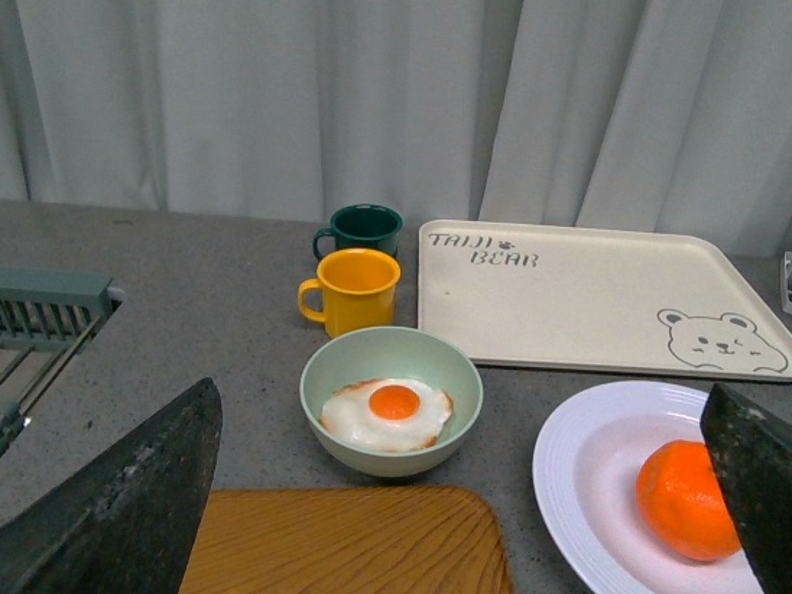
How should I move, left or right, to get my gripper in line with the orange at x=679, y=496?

right

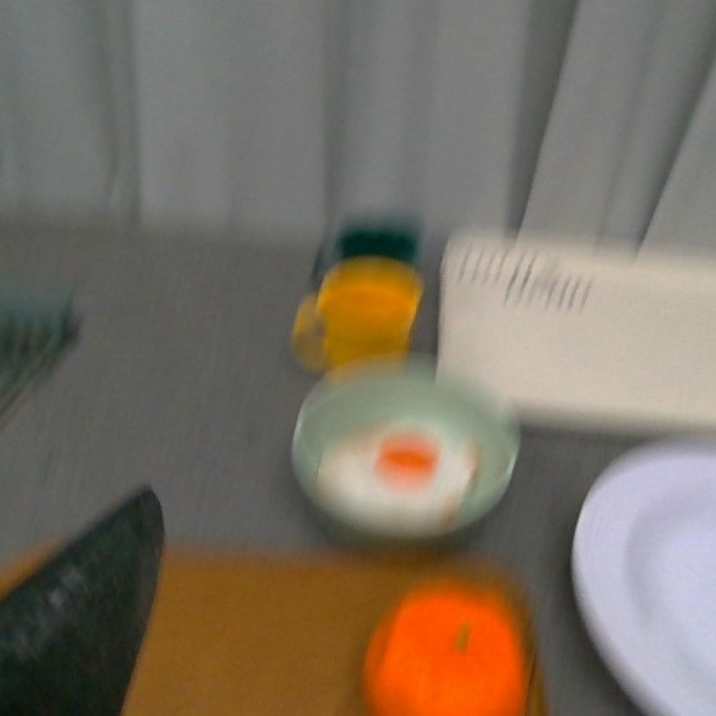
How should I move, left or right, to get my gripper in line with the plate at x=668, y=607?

right

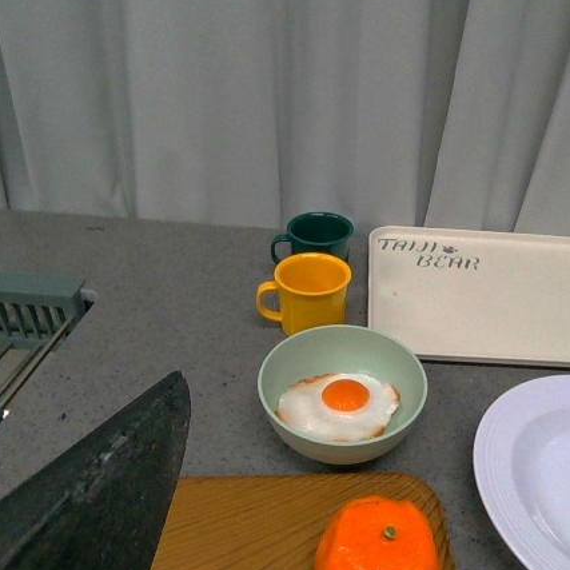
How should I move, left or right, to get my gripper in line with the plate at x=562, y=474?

right

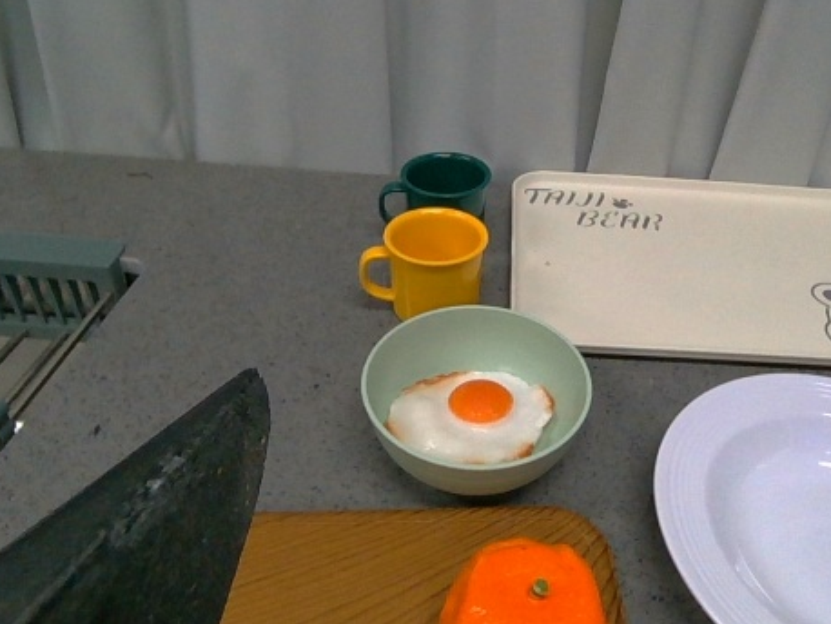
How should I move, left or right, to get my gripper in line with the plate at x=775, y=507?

right

